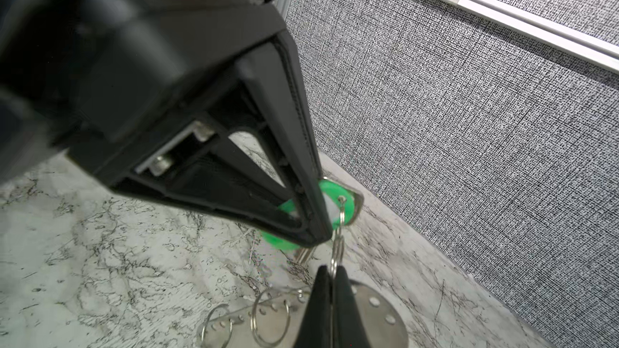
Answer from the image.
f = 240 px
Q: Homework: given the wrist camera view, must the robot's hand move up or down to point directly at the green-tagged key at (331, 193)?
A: up
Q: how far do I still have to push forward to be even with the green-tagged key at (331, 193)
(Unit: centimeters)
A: 2.0 centimetres
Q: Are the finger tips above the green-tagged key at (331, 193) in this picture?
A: no
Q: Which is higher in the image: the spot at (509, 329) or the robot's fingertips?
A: the robot's fingertips
